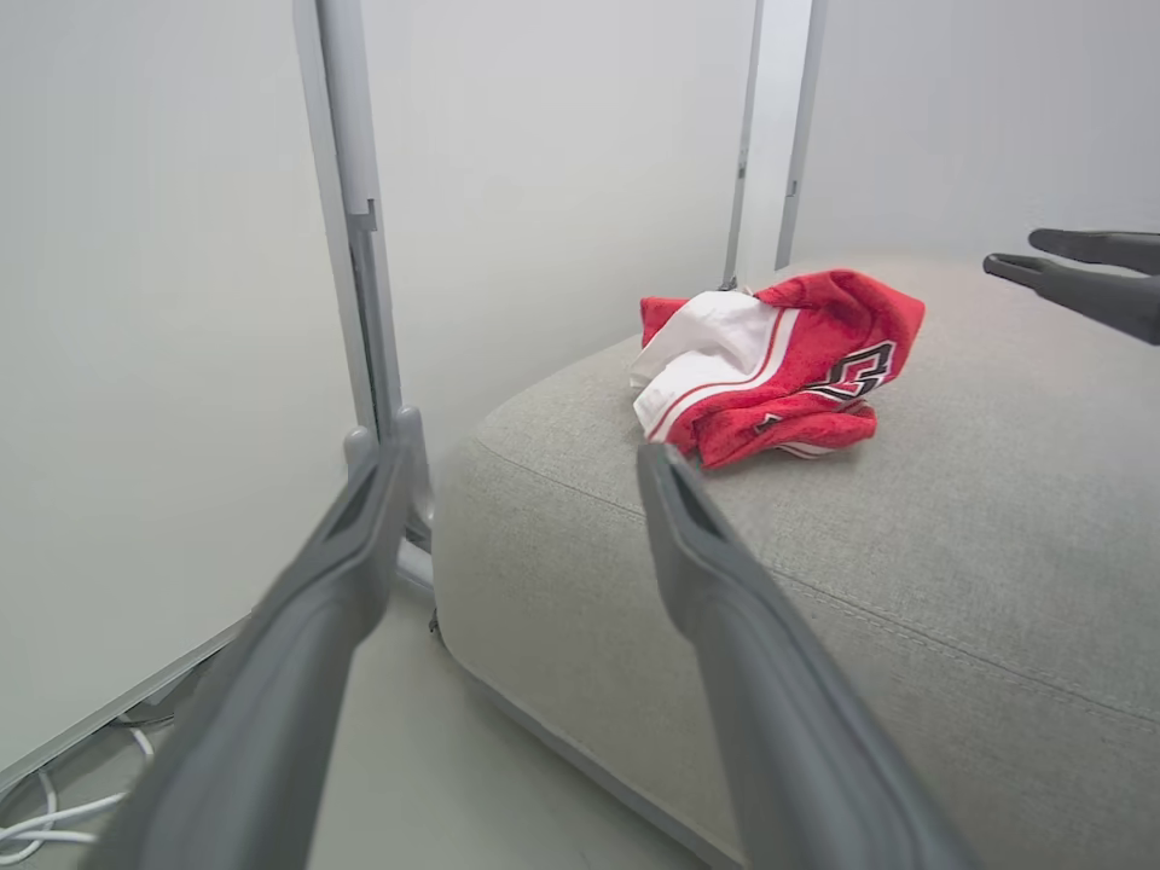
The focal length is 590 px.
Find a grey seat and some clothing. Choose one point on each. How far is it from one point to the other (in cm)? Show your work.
Grey seat: at (1010, 554), depth ≈ 31.4 cm
Clothing: at (759, 366), depth ≈ 41.3 cm
Difference in the image plane ≈ 15.0 cm
Depth difference = 41.3 − 31.4 = 9.9 cm
Total distance = √(difference in the image plane² + depth difference²) = √(15.0² + 9.9²) = 18.0 cm
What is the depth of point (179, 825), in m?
0.049
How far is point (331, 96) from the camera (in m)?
0.603
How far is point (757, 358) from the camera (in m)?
0.415
